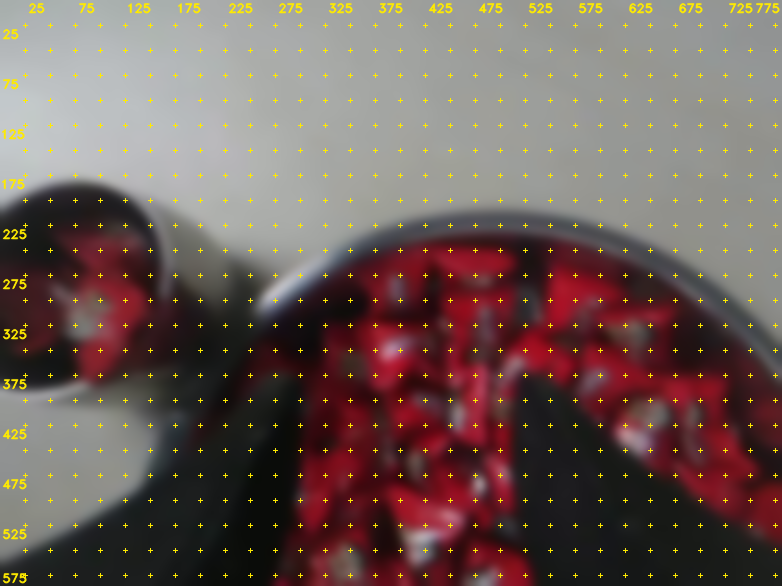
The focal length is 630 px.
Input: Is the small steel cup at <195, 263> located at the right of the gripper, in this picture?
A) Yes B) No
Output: B
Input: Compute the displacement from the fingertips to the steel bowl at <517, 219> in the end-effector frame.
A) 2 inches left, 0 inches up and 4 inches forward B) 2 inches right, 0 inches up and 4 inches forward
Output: B
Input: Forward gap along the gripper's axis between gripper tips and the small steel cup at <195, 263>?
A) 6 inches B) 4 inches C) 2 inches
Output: B
